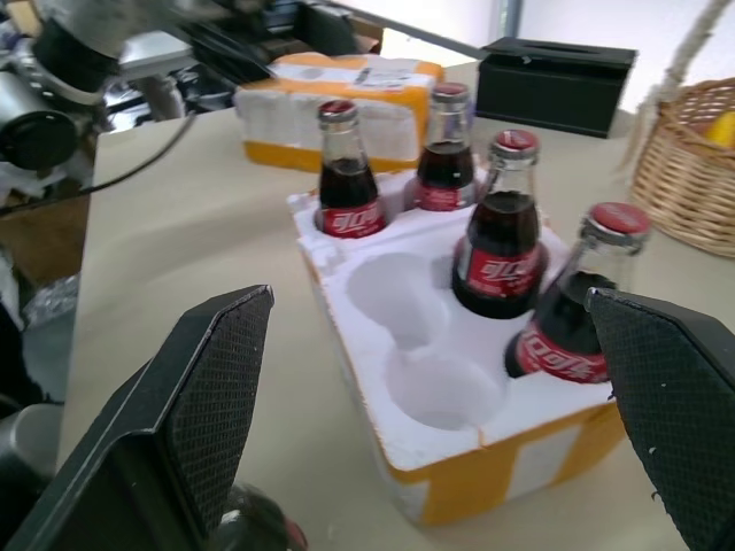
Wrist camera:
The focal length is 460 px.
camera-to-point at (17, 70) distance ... 13.7 inches
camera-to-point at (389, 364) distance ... 10.5 inches
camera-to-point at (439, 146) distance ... 13.6 inches
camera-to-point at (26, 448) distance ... 17.8 inches
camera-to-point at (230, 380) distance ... 3.0 inches
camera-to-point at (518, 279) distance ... 11.3 inches
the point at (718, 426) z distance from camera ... 2.5 inches
